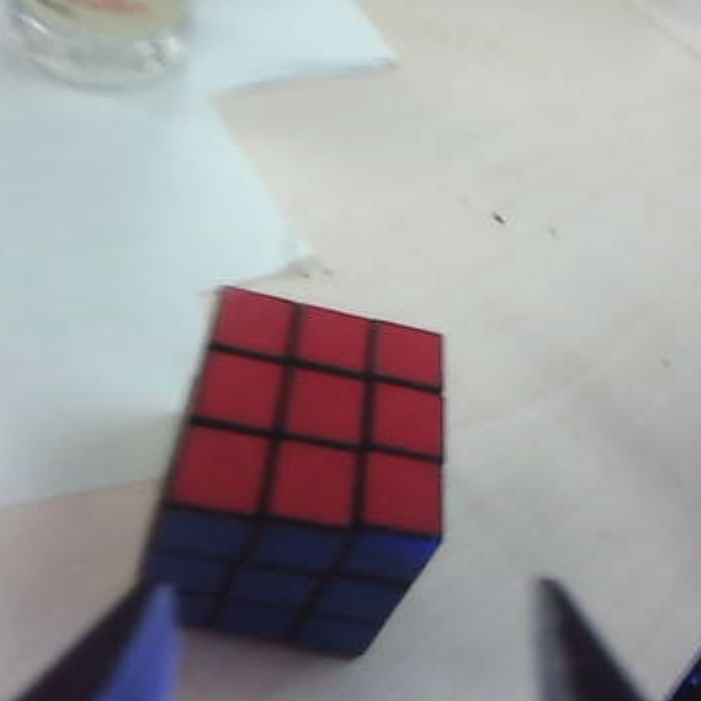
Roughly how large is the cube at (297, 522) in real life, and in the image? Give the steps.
Actual size ~ 7.8 cm
Edges: (271, 639), (345, 312)
Size in the image = sqrt((345 - 271)**2 + (639 - 312)**2) = 335 px
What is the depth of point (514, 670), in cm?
23.3
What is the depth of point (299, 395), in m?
0.20
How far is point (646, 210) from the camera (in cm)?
39.8
